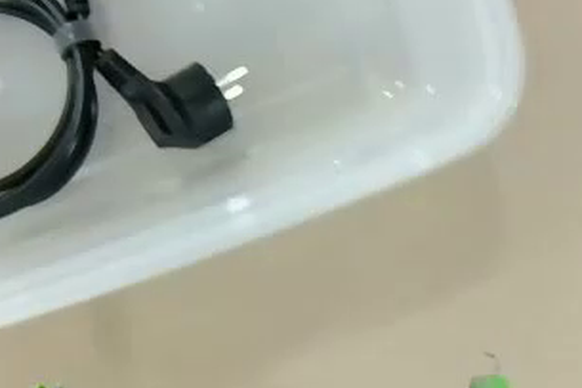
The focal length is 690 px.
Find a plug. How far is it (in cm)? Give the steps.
Pixel: (182, 109)
Opposite edges: (136, 113), (199, 63)
Apparent span = sqrt((199 - 136)**2 + (113 - 63)**2) = 80 px
True span ~ 3.7 cm
Distance = focal length * true span / apparent span = 690 * 3.7 / 80 = 31.9 cm
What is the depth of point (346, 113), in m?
0.357
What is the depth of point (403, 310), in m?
0.377
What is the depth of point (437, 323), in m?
0.379
